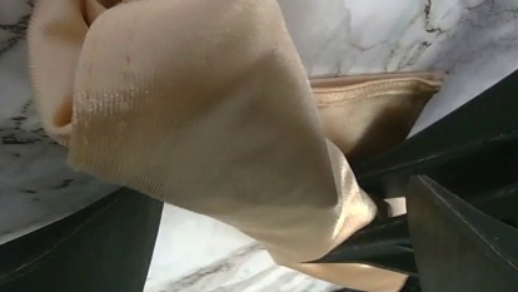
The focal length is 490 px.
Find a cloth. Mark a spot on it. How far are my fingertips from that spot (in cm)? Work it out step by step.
Where the fingertips would meet: pixel (281, 187), depth: about 14.9 cm
Cloth: pixel (172, 87), depth: about 8.8 cm
Ahead = object depth - fingertip depth = 8.8 - 14.9 = -6.1 cm
Right of the fingertips: about -1.7 cm
Down from the fingertips: about -2.6 cm
Distance = sqrt(ahead^2 + right^2 + down^2) = sqrt((-6.1)^2 + (-1.7)^2 + (-2.6)^2) = 6.8 cm
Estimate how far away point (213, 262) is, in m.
0.217
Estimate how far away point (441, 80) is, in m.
0.226
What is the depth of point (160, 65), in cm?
8.6
